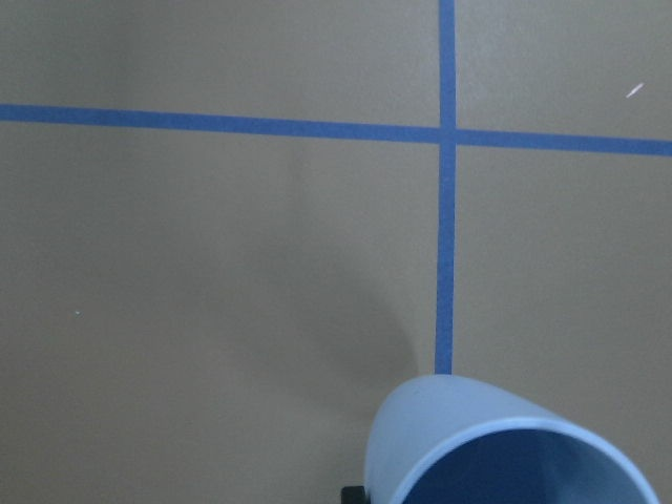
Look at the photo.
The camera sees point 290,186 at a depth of 28.7 centimetres.
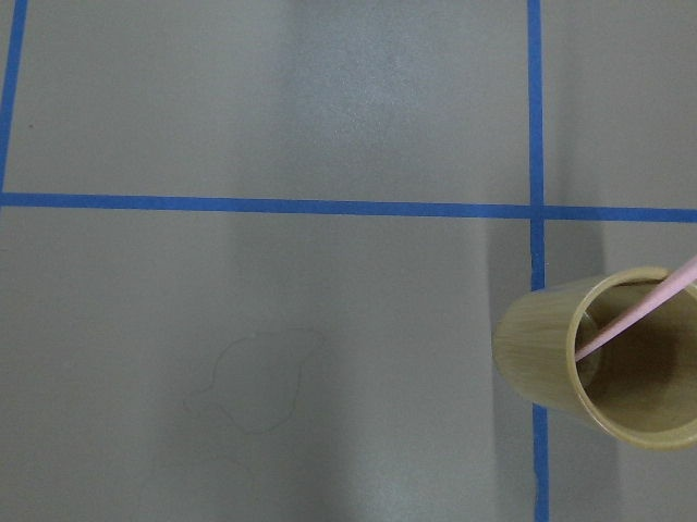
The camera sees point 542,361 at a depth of 26.0 centimetres.
